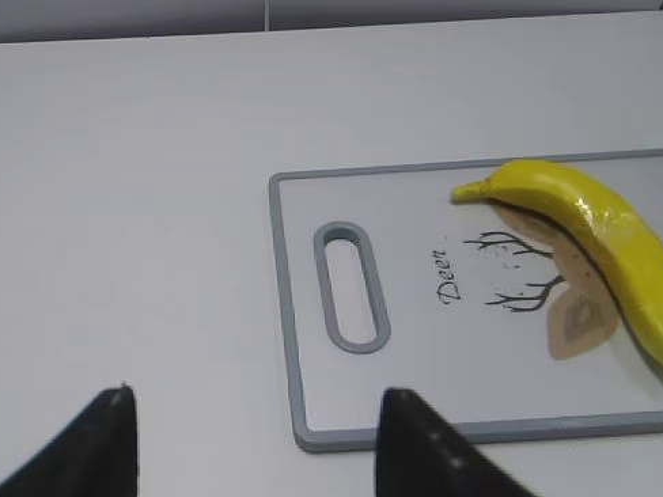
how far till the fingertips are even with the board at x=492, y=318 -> 0.287 meters
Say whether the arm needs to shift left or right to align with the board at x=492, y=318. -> Right
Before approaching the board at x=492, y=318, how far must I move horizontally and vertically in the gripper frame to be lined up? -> Right: 0.154 meters and down: 0.110 meters
